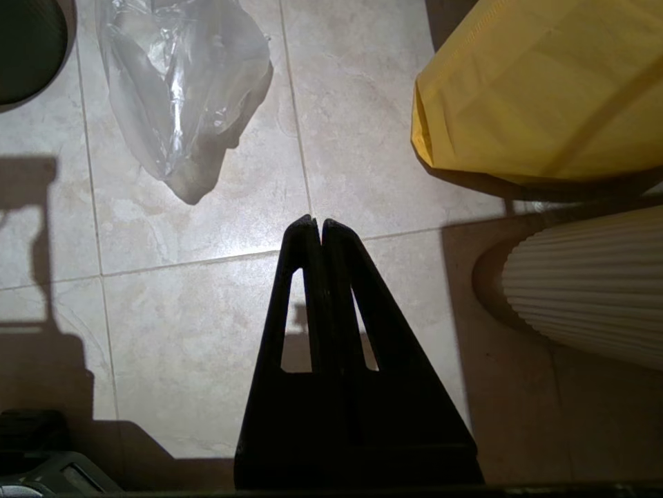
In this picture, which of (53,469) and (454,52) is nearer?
(53,469)

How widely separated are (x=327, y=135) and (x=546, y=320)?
0.364 m

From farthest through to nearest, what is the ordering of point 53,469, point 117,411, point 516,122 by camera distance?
1. point 117,411
2. point 516,122
3. point 53,469

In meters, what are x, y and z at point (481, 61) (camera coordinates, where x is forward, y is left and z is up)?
(0.459, -0.147, 0.186)

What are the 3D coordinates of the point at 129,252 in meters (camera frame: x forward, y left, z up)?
(0.606, 0.286, -0.004)

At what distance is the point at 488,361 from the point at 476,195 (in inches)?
9.20

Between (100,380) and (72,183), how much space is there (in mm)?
280

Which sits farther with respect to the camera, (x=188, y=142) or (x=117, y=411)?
(x=117, y=411)

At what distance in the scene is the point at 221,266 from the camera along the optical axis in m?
0.617

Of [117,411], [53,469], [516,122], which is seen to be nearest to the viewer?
[53,469]

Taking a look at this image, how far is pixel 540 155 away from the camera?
1.601 ft

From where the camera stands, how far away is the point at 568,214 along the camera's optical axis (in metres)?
0.666

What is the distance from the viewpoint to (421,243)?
64.5 centimetres

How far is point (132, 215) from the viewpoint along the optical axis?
61.0 cm

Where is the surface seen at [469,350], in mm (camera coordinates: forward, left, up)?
(644, -190, -142)

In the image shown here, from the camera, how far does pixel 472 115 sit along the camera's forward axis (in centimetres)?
50.5

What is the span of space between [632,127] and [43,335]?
2.352ft

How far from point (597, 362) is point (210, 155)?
61.9 cm

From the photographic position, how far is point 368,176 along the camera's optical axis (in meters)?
0.643

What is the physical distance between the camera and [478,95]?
478 millimetres

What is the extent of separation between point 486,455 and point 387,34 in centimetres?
61.0

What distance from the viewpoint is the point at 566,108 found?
1.372 ft

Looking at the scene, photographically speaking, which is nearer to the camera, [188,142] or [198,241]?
[188,142]
